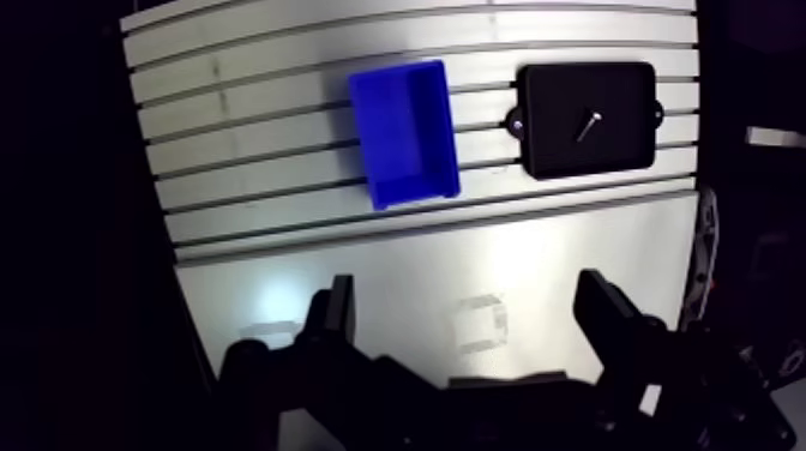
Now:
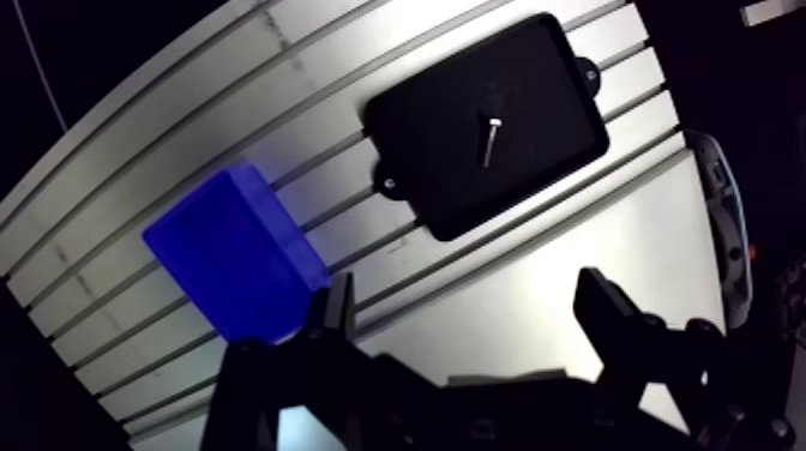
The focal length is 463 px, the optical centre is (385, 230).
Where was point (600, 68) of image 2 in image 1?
[665, 114]
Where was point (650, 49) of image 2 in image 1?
[696, 116]
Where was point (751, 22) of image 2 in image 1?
[751, 140]
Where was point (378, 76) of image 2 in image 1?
[537, 53]
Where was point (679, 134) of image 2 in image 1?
[692, 178]
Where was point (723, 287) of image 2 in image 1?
[684, 302]
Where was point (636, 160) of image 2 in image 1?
[663, 182]
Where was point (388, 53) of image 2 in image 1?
[549, 41]
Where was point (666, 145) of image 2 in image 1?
[683, 182]
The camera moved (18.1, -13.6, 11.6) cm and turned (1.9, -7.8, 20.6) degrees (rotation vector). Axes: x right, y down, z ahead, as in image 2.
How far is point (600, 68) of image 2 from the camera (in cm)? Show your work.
In image 1: (665, 114)
Lens distortion: too large to triangulate
Depth ~ 40.4 cm
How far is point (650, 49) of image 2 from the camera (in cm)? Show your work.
In image 1: (696, 116)
Lens distortion: too large to triangulate
Depth ~ 39.2 cm
